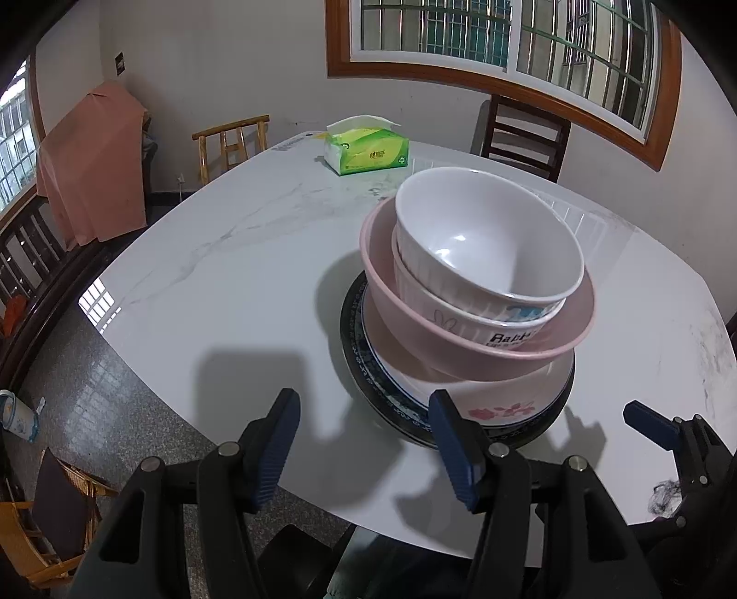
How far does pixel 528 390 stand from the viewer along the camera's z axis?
167 millimetres

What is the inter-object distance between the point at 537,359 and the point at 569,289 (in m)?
0.04

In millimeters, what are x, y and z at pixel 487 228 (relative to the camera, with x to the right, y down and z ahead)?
(90, -64, 182)

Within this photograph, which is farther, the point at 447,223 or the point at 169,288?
the point at 169,288

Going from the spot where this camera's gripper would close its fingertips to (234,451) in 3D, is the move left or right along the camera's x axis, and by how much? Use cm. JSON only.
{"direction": "left", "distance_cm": 3.8}

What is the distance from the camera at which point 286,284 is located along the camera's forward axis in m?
0.28

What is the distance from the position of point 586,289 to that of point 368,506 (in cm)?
19.3

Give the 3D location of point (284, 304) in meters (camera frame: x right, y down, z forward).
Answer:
(-0.073, -0.013, 0.259)

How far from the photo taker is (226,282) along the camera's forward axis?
11.05 inches

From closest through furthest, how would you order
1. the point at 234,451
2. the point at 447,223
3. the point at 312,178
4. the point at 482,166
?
the point at 234,451 < the point at 447,223 < the point at 312,178 < the point at 482,166

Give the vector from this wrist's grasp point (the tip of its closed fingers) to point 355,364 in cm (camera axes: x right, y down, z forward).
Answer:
(-0.4, -0.5, 5.3)

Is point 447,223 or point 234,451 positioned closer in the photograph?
point 234,451

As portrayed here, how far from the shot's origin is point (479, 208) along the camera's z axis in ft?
0.58

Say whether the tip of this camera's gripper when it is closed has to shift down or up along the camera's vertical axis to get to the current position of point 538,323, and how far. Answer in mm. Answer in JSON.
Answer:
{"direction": "up", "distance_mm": 32}

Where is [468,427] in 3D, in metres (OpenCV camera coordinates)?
(0.036, 0.037, 0.086)

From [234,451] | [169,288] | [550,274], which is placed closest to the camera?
[234,451]

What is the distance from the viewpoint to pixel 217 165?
53.33 inches

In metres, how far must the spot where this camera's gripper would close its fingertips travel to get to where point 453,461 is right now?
0.06

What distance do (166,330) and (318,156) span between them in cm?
46.1

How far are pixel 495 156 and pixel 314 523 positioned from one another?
1449 millimetres

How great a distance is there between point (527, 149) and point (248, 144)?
1.35m

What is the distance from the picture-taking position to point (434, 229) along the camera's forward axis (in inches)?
6.89

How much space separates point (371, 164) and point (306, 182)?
0.384ft

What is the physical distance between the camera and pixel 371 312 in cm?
20.5

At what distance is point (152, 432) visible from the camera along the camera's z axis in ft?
2.48

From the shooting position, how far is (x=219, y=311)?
255 millimetres

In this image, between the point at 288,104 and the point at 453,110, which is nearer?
the point at 453,110
